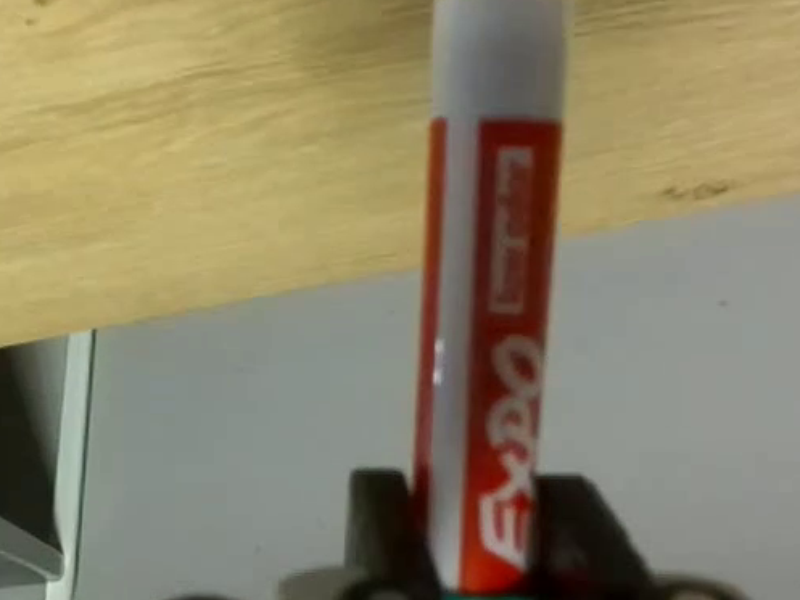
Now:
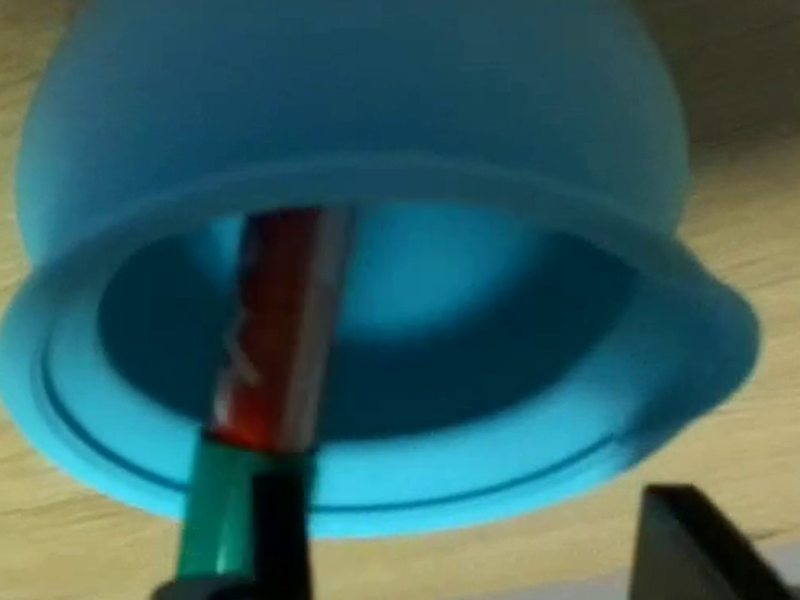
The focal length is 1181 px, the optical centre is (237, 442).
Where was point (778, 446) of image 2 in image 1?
[750, 67]
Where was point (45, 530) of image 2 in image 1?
[81, 134]
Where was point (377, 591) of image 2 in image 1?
[369, 245]
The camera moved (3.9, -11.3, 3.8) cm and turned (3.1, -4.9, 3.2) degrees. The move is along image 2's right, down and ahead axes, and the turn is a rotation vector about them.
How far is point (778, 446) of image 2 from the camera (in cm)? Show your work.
Same point in image 1: (750, 67)
Lens distortion: small
Without the rotation = (750, 67) rotated by (-3.1, 4.9, -3.2) degrees = (844, 91)
Shift in y = 91 − 446 = -355 px
Pixels from centre = 91 − 442 = -351 px
Depth = (focal length × move down − pixels from centre × move ahead) / shift = (1181 × (-11.3) − (-351) × 3.8) / (-355) = (-13345.3 − (-1333.8)) / (-355) = -12011.5 / (-355) = 33.8 cm
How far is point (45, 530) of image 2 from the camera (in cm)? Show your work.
Same point in image 1: (81, 134)
Lens distortion: small
Without the rotation = (81, 134) rotated by (-3.1, 4.9, -3.2) degrees = (169, 210)
Shift in y = 210 − 530 = -320 px
Pixels from centre = 210 − 442 = -232 px
Depth = (focal length × move down − pixels from centre × move ahead) / shift = (1181 × (-11.3) − (-232) × 3.8) / (-320) = (-13345.3 − (-881.6)) / (-320) = -12463.7 / (-320) = 38.9 cm
